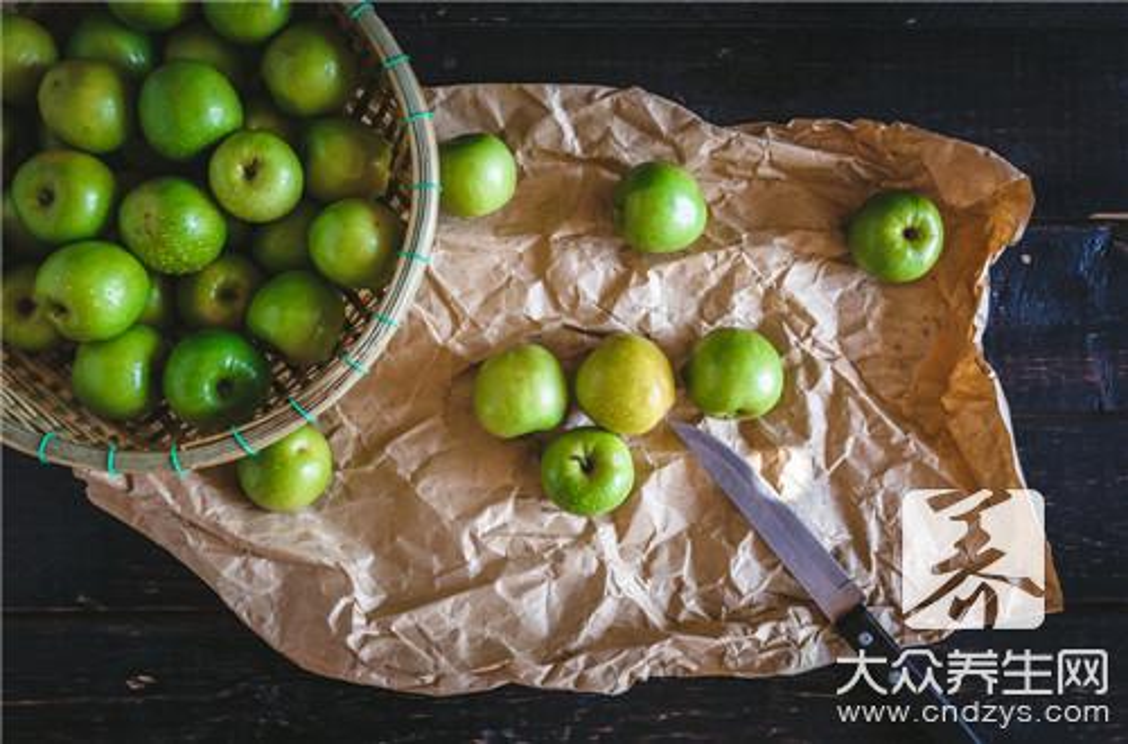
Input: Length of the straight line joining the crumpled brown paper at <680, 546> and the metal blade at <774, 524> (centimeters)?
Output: 6.5 centimeters
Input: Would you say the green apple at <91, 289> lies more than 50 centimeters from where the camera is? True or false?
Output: True
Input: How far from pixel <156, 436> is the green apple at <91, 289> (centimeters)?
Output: 12.8 centimeters
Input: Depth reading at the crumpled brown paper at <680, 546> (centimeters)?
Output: 109.5 centimeters
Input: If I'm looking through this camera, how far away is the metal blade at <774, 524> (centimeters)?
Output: 108.3 centimeters
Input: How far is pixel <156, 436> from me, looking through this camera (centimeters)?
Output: 107.0 centimeters
